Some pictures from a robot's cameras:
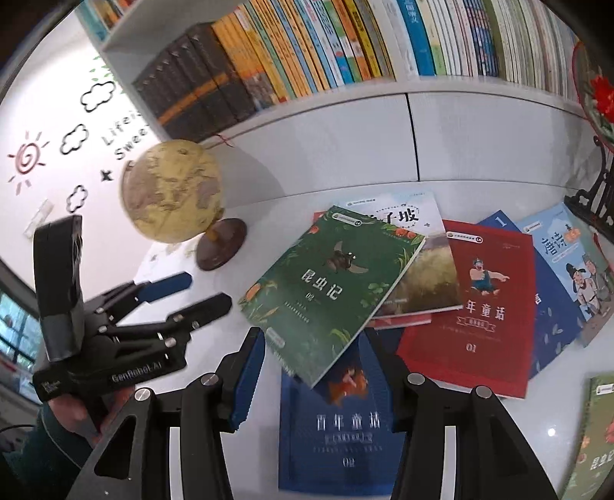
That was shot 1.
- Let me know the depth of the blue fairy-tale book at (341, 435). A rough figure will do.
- 8 inches
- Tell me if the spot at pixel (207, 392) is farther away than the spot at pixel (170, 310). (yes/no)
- no
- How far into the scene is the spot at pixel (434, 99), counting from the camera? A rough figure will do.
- 10 inches
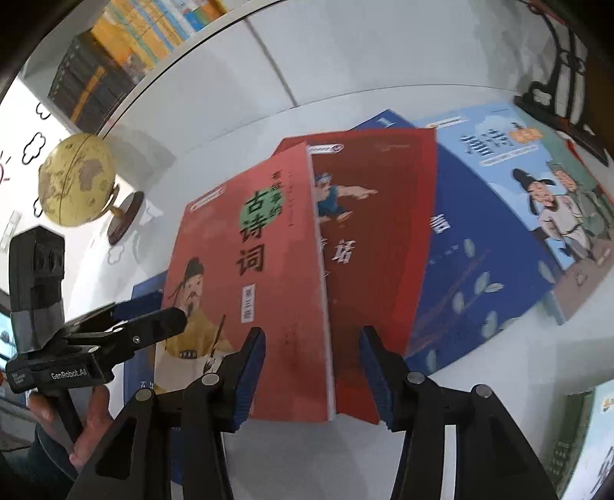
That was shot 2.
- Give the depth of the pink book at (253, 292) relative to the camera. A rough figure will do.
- 6 inches
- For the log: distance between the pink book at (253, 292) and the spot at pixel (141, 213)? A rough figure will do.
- 15 inches
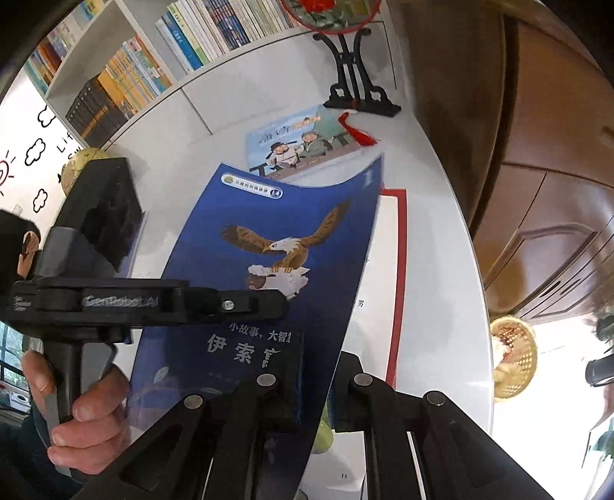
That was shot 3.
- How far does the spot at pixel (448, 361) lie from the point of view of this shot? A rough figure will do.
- 6 inches
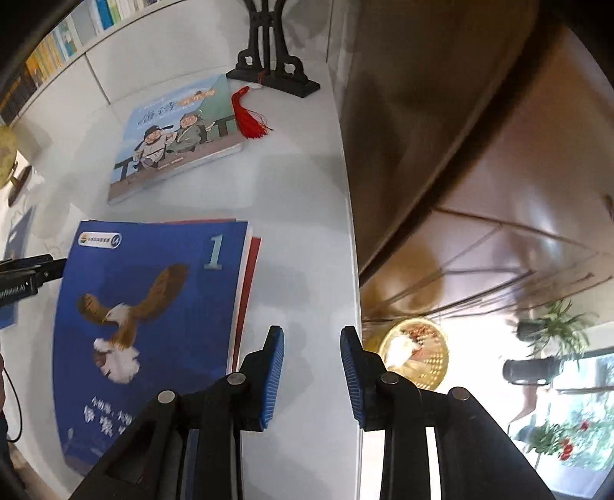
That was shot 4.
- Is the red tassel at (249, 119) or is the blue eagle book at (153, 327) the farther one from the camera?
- the red tassel
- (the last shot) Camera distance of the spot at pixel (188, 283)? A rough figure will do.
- 5 inches
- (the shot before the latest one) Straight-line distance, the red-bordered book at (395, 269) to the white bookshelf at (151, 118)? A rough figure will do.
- 29 inches
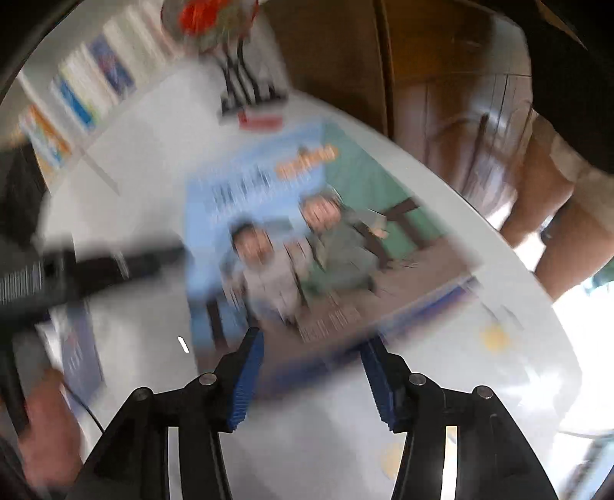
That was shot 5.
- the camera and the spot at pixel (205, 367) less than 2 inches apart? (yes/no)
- no
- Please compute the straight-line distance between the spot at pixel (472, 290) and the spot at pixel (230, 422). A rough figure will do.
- 8 inches
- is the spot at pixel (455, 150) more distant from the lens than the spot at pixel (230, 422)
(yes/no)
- yes
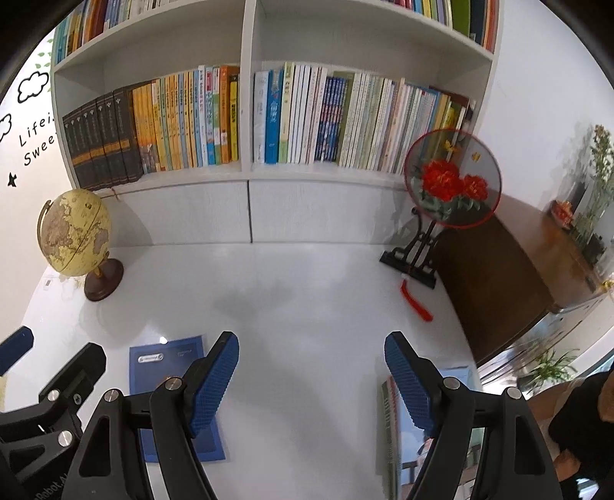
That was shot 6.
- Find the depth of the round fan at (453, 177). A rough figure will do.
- 14 inches
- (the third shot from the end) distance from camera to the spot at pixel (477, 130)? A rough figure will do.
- 3 inches
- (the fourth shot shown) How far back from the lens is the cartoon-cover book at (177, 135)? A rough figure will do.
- 8 inches
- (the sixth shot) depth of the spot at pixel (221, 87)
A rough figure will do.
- 13 inches
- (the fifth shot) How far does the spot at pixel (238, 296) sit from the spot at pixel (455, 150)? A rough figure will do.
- 21 inches
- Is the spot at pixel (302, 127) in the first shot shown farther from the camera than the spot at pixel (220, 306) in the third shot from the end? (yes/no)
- yes
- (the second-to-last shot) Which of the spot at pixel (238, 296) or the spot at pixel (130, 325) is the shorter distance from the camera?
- the spot at pixel (238, 296)
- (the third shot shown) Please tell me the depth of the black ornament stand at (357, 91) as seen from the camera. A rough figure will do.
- 13 inches
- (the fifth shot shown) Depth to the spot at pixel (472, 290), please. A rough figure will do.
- 7 inches
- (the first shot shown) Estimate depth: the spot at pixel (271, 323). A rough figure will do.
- 12 inches
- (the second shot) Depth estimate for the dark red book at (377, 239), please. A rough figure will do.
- 6 inches
